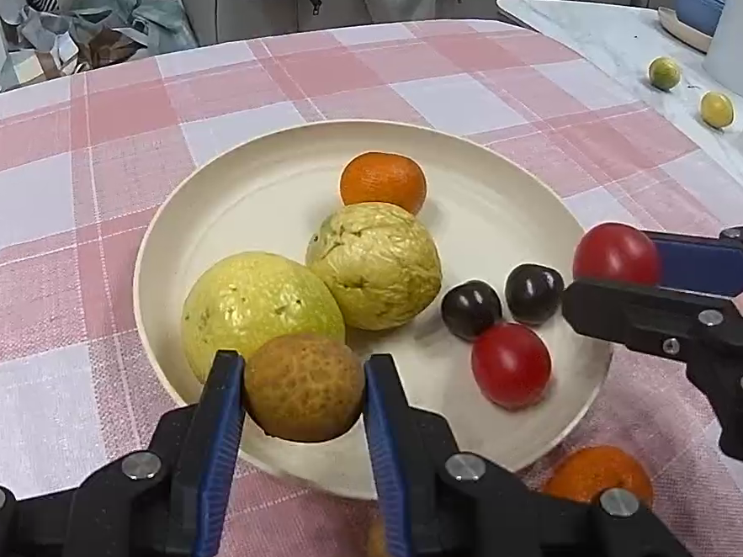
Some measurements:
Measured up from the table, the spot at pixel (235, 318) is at 52 millimetres.
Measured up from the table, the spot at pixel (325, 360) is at 74 millimetres.
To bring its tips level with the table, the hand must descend 57 millimetres.
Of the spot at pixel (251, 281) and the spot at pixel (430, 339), the spot at pixel (251, 281) is higher.
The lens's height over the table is 173 millimetres.
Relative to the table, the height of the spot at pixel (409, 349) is 0 millimetres.
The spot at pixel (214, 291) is 52 millimetres above the table.
